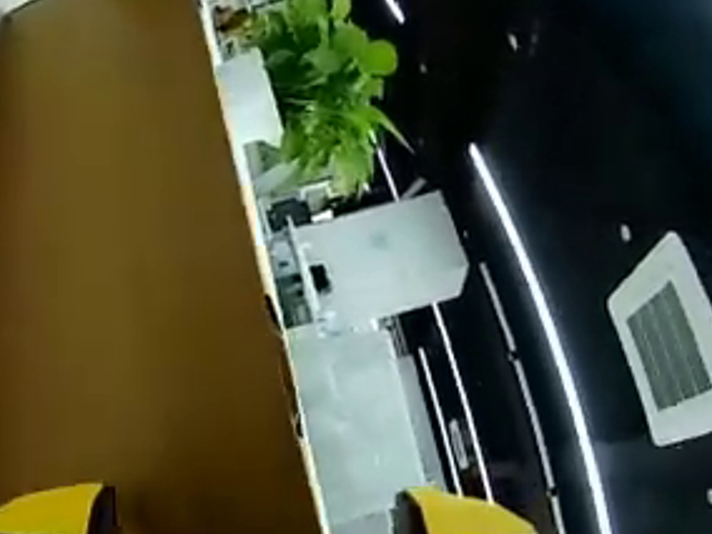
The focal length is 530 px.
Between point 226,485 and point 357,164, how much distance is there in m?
0.796

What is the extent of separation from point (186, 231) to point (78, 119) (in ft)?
0.247

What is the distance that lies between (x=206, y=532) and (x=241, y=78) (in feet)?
2.570

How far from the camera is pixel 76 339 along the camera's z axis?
13.6 cm

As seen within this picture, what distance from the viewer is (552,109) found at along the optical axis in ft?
10.694

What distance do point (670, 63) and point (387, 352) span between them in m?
2.011

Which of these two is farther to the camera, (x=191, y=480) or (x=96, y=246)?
(x=96, y=246)

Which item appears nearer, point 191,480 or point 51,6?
point 191,480

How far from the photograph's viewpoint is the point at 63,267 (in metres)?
0.147

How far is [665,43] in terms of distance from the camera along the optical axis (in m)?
2.054

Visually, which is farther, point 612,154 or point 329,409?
point 612,154

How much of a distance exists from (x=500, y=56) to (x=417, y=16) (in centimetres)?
138.7

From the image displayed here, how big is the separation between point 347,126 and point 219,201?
703 millimetres

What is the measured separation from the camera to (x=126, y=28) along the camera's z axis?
0.635 ft

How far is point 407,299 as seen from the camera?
594.3 centimetres

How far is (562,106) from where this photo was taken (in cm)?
312.1

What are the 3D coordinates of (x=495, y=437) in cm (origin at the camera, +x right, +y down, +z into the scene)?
(165.5, 191.6, 570.2)

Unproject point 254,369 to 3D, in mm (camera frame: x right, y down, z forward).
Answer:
(-26, 27, 132)

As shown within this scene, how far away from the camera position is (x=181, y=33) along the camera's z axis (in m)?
0.188

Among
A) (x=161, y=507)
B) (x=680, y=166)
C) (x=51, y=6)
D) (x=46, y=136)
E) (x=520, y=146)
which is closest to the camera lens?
(x=161, y=507)

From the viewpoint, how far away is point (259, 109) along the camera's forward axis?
0.796 m

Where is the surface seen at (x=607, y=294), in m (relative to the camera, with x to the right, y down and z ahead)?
(1.689, 0.185, 3.221)

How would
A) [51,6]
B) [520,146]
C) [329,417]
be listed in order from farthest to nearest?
1. [520,146]
2. [329,417]
3. [51,6]
